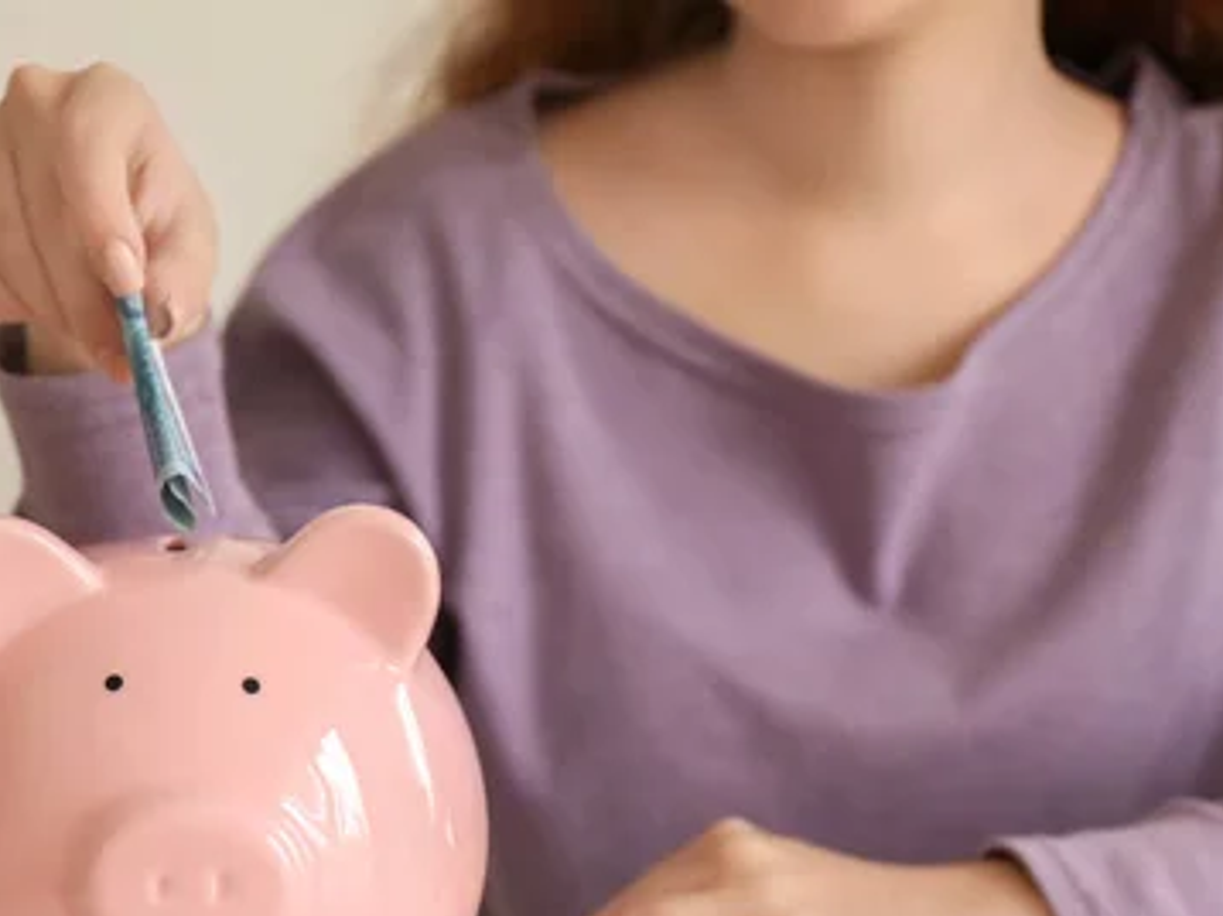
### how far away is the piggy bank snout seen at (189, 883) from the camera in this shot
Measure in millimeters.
Approx. 869 mm

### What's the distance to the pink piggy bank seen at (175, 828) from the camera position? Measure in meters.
Approx. 0.86 m

